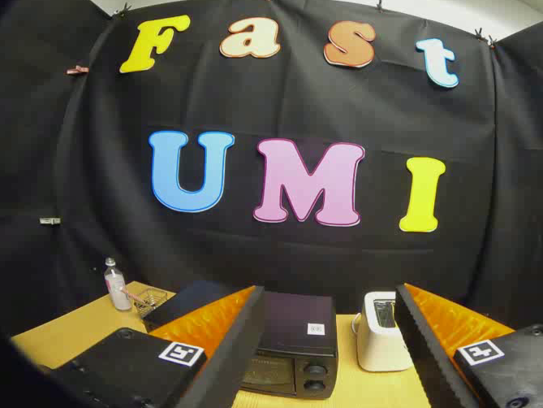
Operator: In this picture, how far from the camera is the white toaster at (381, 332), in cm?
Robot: 42.4
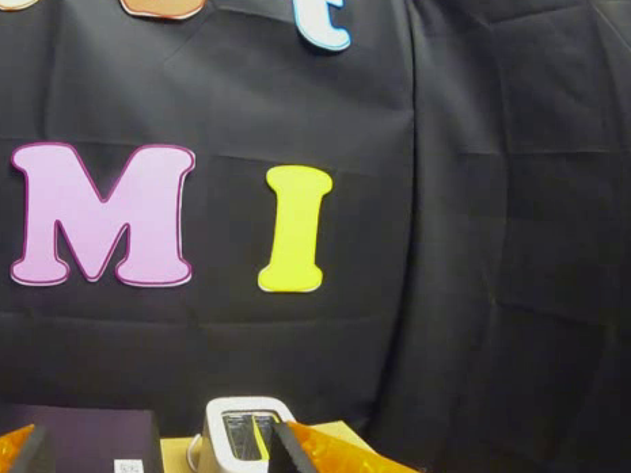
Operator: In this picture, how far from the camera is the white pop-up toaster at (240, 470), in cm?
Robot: 44.3
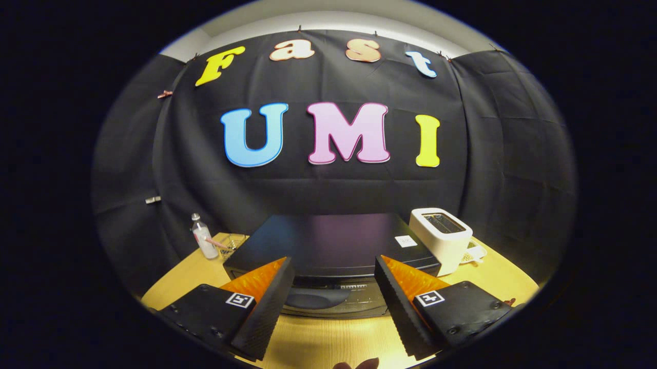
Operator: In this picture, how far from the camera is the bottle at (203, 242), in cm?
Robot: 40.8
